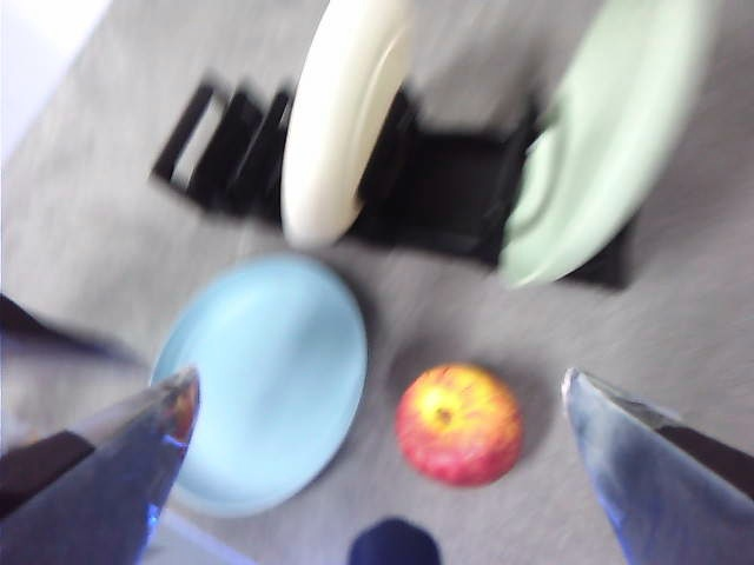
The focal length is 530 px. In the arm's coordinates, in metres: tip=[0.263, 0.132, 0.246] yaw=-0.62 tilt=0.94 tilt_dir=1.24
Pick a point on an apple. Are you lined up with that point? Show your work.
Apple: pixel (460, 426)
Spot straight below the gripper: (522, 503)
Gap right in the picture ≈ -0.022 m
Gap up in the picture ≈ 0.032 m
Picture right, in the arm's axes = (cos(yaw), sin(yaw)) = (cos(-0.62), sin(-0.62)) = (0.814, -0.581)
Picture up, in the arm's axes = (-sin(yaw), cos(yaw)) = (0.581, 0.814)
Move = gap right × picture right + gap up × picture up = -0.022 × (0.814, -0.581) + 0.032 × (0.581, 0.814) = (0.001, 0.039) m
Goal = tip + move = (0.263, 0.132) + (0.001, 0.039) = (0.264, 0.171) m
Distance to move = √(0.001² + 0.039²) = 0.039 m
Lined up (within 0.02 m)? 0.039 ≥ 0.02, so no
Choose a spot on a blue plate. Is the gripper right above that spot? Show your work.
Blue plate: pixel (273, 336)
Spot straight below the gripper: (522, 503)
Gap right in the picture ≈ -0.189 m
Gap up in the picture ≈ 0.135 m
Picture right, in the arm's axes = (cos(yaw), sin(yaw)) = (cos(-0.62), sin(-0.62)) = (0.814, -0.581)
Picture up, in the arm's axes = (-sin(yaw), cos(yaw)) = (0.581, 0.814)
Move = gap right × picture right + gap up × picture up = -0.189 × (0.814, -0.581) + 0.135 × (0.581, 0.814) = (-0.075, 0.220) m
Goal = tip + move = (0.263, 0.132) + (-0.075, 0.220) = (0.188, 0.352) m
Distance to move = √((-0.075)² + 0.220²) = 0.232 m
Lined up (within 0.02 m)? 0.232 ≥ 0.02, so no
